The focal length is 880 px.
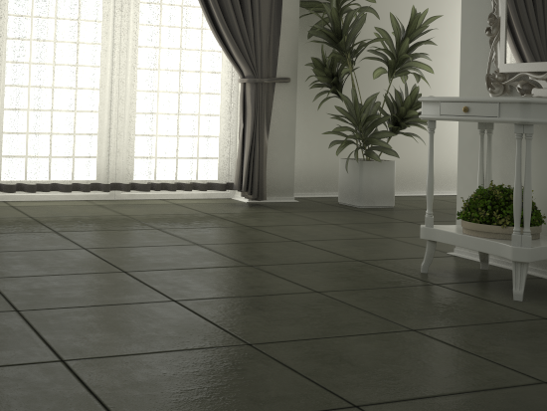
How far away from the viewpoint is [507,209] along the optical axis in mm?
3831

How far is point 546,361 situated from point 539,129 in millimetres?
1670

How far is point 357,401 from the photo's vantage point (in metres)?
2.32

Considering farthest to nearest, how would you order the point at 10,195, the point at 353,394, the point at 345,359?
1. the point at 10,195
2. the point at 345,359
3. the point at 353,394

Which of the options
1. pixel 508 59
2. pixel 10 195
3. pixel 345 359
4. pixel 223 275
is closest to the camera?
pixel 345 359

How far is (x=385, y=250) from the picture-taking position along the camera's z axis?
15.7 ft

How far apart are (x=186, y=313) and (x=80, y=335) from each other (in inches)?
18.4

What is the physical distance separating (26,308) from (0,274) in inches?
24.5

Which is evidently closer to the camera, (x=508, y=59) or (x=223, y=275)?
(x=223, y=275)

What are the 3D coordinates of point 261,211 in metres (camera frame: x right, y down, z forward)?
(-0.09, 0.04, 6.27)

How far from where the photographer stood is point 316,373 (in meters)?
2.53

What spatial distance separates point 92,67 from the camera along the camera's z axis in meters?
6.03

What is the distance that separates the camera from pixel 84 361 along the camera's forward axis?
8.25 ft

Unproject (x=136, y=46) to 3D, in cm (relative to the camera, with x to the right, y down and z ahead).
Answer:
(-98, -113, 617)

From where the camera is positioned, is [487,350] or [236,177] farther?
[236,177]

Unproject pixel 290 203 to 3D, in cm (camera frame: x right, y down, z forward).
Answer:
(13, -2, 687)

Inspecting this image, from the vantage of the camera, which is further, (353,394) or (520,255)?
(520,255)

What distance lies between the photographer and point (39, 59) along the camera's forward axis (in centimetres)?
585

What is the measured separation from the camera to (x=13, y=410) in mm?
2104

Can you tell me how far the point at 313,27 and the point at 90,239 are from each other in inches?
107

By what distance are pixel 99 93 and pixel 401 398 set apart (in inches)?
170

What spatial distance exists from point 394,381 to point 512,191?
1664mm

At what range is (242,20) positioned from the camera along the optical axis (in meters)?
6.30
